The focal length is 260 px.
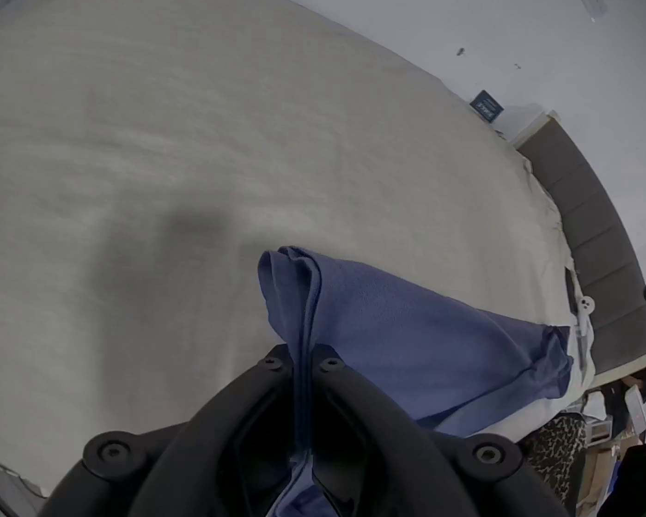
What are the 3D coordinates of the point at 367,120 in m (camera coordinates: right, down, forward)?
(0.071, -0.208, 0.357)

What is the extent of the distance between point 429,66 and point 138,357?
126.2cm

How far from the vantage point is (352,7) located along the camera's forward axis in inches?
25.80

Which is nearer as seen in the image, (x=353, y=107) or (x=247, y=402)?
(x=247, y=402)

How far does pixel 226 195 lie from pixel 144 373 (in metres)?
0.147

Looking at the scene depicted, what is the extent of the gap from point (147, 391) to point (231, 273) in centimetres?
10.1

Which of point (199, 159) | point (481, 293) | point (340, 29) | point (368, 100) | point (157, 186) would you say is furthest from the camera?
point (340, 29)

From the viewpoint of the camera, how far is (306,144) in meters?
0.270

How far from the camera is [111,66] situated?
0.176m

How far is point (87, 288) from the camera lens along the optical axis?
124mm

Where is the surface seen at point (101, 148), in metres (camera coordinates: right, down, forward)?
(-0.186, -0.089, 0.153)

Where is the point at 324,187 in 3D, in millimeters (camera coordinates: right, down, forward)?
(2, -71, 256)

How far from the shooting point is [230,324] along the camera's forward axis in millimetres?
167

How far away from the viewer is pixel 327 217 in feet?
0.800

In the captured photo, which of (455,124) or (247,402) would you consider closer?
(247,402)

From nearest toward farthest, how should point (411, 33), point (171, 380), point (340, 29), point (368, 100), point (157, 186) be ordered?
1. point (171, 380)
2. point (157, 186)
3. point (368, 100)
4. point (340, 29)
5. point (411, 33)

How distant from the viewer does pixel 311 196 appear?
24.5 cm

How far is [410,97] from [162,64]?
52.6cm

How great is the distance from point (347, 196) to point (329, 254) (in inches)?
2.97

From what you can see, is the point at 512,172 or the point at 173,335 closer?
the point at 173,335

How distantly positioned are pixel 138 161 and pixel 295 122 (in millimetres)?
180

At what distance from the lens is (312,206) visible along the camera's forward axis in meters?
0.240

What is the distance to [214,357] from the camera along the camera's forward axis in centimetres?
15.4
